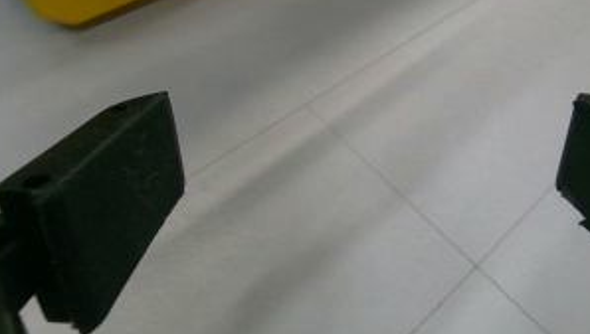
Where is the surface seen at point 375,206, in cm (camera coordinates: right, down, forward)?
(3.0, 1.4, 15.5)

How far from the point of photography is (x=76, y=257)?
2.66 inches

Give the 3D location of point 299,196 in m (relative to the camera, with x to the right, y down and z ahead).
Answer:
(0.002, 0.011, 0.159)

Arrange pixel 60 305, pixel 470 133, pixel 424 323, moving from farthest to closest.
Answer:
1. pixel 470 133
2. pixel 424 323
3. pixel 60 305

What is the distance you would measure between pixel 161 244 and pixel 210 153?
1.53 inches

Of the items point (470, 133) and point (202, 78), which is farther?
point (202, 78)

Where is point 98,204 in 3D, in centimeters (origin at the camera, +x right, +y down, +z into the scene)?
(-3.1, 0.6, 7.1)

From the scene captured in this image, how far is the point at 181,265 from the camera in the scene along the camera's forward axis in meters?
0.15

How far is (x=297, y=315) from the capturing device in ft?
0.45

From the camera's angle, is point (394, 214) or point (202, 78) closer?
point (394, 214)

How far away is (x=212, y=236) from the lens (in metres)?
0.15

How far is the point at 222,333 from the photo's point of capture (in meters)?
0.14

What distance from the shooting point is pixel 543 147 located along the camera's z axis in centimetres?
16.6

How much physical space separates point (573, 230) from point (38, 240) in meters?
0.16

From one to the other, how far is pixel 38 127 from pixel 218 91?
0.07 meters

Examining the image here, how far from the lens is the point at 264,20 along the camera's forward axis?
21.2cm

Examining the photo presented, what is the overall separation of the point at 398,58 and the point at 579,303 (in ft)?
0.40

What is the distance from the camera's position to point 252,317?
0.14 meters

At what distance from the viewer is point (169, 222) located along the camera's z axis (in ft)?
0.51

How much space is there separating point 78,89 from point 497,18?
0.20m

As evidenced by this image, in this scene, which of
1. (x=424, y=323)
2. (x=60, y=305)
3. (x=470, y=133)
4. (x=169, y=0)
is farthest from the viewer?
(x=169, y=0)

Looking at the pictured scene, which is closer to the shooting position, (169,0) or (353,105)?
(353,105)

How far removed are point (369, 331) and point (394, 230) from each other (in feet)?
0.12
